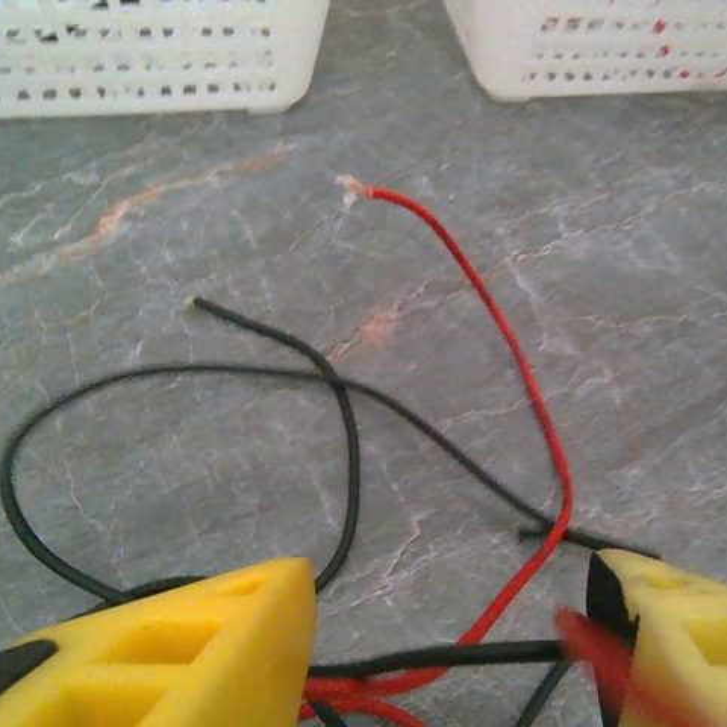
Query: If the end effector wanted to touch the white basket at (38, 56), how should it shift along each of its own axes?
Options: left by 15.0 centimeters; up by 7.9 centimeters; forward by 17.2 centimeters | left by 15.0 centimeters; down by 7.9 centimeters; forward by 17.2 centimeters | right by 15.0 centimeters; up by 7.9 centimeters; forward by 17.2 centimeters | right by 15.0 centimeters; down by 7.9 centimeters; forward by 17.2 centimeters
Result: left by 15.0 centimeters; up by 7.9 centimeters; forward by 17.2 centimeters
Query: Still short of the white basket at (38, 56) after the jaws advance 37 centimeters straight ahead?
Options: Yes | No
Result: No
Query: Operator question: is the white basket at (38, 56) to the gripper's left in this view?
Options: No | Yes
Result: Yes
